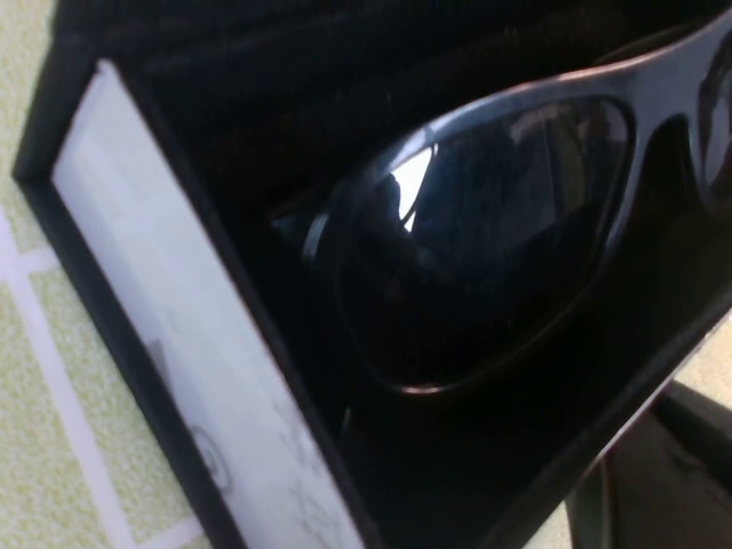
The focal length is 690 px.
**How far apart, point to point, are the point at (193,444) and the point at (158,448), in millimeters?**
~7 millimeters

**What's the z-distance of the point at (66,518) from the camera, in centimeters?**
~9.5 centimeters

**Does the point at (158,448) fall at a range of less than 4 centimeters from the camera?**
no

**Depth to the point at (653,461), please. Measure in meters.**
~0.081 meters

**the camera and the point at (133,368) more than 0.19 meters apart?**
no

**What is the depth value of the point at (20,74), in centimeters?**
~10.1 centimeters

